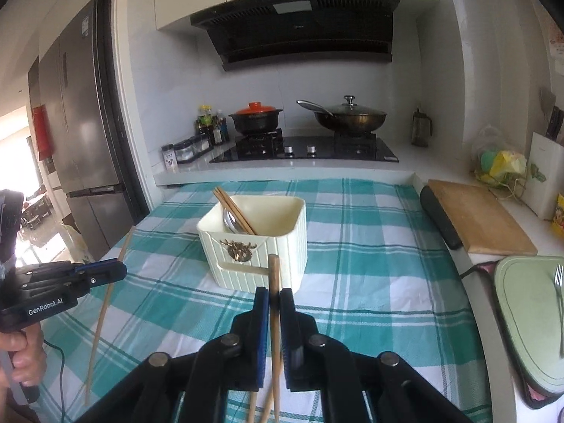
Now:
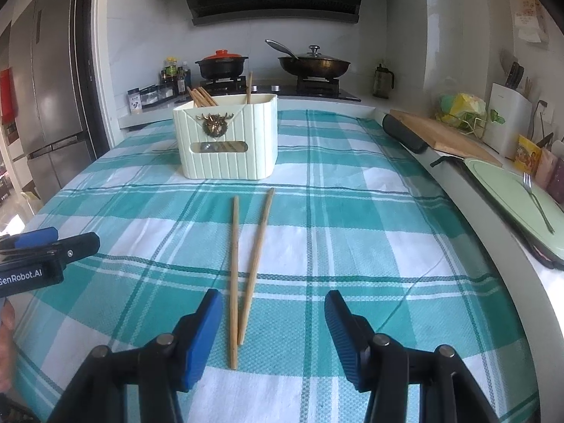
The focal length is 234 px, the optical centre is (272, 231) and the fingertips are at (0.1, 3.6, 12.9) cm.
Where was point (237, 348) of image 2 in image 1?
out of view
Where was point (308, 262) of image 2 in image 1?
[315, 403]
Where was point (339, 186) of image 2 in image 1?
[362, 308]
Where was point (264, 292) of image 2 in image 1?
out of view
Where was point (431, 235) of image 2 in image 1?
[438, 368]
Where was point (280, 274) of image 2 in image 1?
[288, 412]
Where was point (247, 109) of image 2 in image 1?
[270, 240]
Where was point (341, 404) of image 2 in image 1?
out of view
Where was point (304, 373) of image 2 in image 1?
out of view
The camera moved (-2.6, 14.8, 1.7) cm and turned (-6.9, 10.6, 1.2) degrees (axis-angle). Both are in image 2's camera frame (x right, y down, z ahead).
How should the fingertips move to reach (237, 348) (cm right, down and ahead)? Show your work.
In image 1: out of view, so can't triangulate
Depth by eye ≈ 16.5 cm
Right of the camera ≈ -2.7 cm
Down from the camera ≈ 9.1 cm
Offset = (right, down, depth) - fingertips = (-2.7, 9.1, 16.5) - (0.1, 3.6, 12.9) = (-2.8, 5.5, 3.6) cm
Is that point where the fingertips would close? no
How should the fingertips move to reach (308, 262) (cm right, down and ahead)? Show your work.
In image 1: (315, 403)
Lens distortion: too large to triangulate
Depth by eye ≈ 23.7 cm
Right of the camera ≈ 3.8 cm
Down from the camera ≈ 3.2 cm
Offset = (right, down, depth) - fingertips = (3.8, 3.2, 23.7) - (0.1, 3.6, 12.9) = (3.7, -0.4, 10.8) cm
Is that point where the fingertips would close? no
